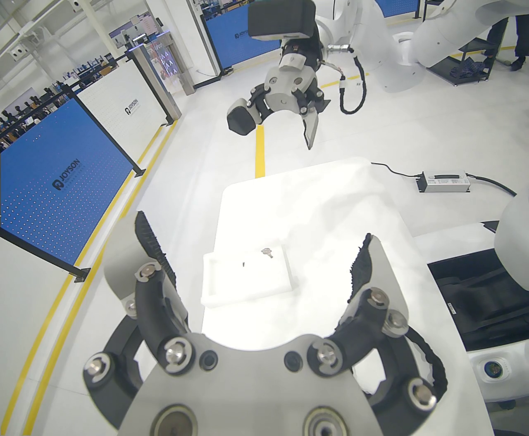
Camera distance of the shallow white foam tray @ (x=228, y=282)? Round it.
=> 59 centimeters
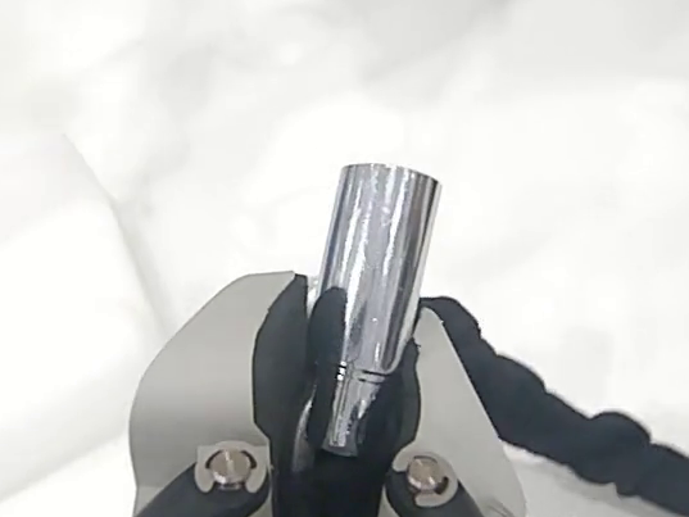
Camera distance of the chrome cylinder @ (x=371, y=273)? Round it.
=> 11 centimeters
